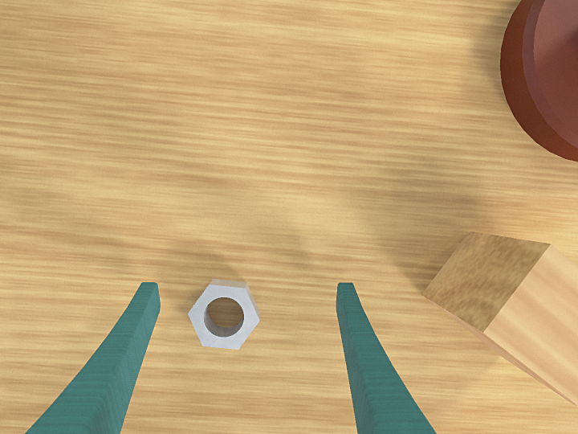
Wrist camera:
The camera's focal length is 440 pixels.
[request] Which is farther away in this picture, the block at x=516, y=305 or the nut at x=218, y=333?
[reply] The nut
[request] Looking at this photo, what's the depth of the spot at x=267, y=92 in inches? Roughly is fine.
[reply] 8 inches
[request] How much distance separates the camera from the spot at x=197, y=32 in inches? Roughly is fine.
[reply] 7 inches
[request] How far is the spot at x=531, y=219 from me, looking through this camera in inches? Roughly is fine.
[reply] 8 inches
